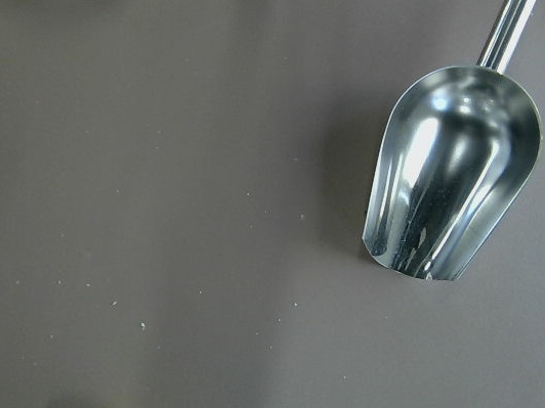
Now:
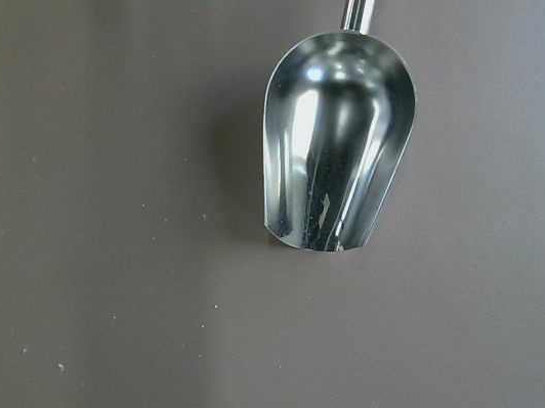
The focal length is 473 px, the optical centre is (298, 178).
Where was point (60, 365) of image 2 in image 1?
[143, 324]
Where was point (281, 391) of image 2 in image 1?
[340, 401]
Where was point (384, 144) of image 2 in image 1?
[496, 186]
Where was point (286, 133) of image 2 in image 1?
[400, 154]
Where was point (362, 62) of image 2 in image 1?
[490, 101]
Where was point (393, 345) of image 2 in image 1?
[461, 385]
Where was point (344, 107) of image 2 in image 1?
[462, 142]
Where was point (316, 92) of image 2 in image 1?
[437, 121]
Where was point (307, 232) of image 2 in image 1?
[399, 254]
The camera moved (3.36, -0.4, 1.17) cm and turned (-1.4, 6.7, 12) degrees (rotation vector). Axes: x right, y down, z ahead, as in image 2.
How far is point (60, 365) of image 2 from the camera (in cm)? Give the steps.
Same point in image 1: (143, 324)
Lens distortion: small
With the camera's turn undone = (143, 324) rotated by (1.4, -6.7, -12) degrees = (116, 353)
Shift in x = 116 - 60 = 56 px
Pixels from centre = 116 - 298 = -182 px
Depth = (focal length × move right - pixels from centre × move ahead) / shift = (473 × 3.36 - (-182) × 1.17) / 56 = (1589.28 - (-212.94)) / 56 = 1802.22 / 56 = 32.2 cm
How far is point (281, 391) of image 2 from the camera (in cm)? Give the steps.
Same point in image 1: (340, 401)
Lens distortion: small
With the camera's turn undone = (340, 401) rotated by (1.4, -6.7, -12) degrees = (328, 378)
Shift in x = 328 - 281 = 47 px
Pixels from centre = 328 - 298 = 30 px
Depth = (focal length × move right - pixels from centre × move ahead) / shift = (473 × 3.36 - 30 × 1.17) / 47 = (1589.28 - 35.1) / 47 = 1554.18 / 47 = 33.1 cm
